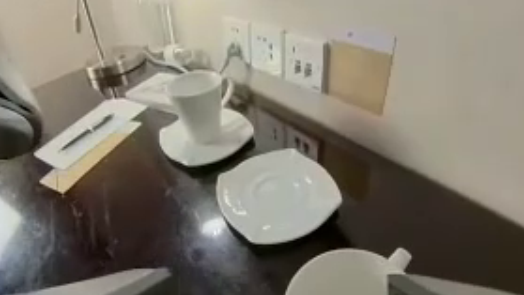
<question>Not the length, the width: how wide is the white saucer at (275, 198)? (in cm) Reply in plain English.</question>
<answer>13.7 cm wide.</answer>
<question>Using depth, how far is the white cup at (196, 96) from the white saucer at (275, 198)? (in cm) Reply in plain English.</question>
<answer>roughly 17.0 cm</answer>
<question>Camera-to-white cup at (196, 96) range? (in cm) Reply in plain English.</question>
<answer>I'd estimate 36.9 cm.</answer>
